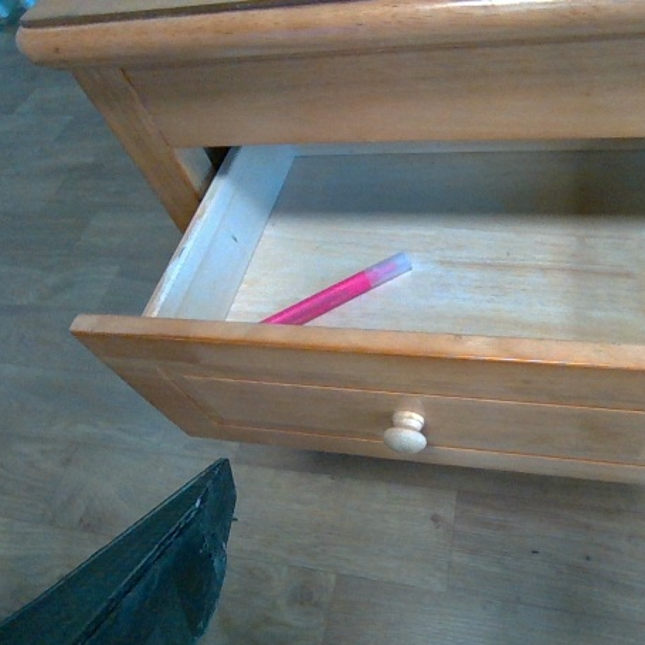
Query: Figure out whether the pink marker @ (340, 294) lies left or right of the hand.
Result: Pretty sure it's left.
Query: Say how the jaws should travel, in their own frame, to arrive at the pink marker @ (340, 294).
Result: It's 5.9 cm left, 10.9 cm down and 31.2 cm forward.
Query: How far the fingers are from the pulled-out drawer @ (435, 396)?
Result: 19.7 cm.
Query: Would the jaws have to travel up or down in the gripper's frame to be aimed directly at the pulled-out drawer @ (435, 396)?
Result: It's down.
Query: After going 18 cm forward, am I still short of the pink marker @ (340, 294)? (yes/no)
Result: yes
